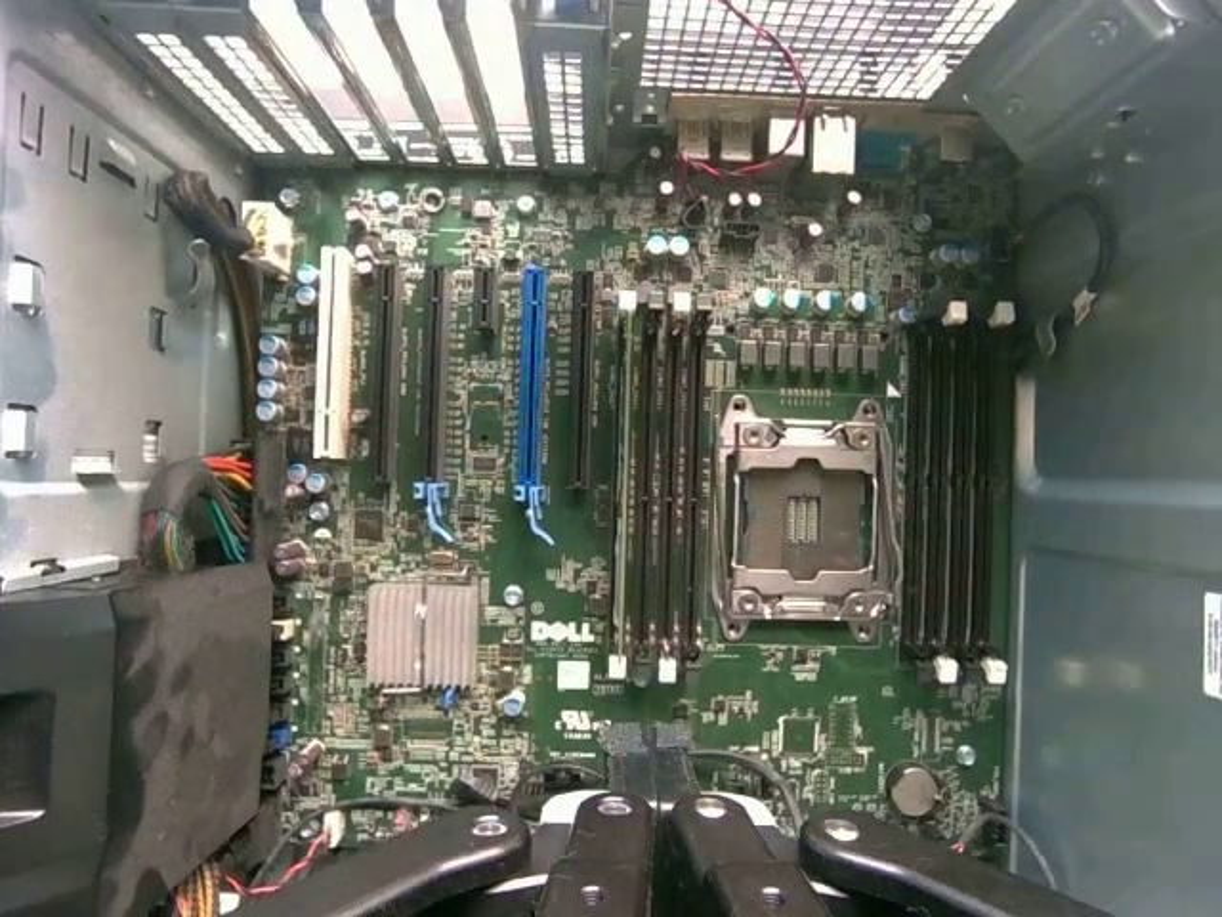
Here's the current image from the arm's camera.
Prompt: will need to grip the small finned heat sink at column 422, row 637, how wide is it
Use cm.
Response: 4.4

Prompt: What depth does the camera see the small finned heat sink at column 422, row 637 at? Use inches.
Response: 12.2

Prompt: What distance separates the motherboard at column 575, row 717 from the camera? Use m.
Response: 0.318

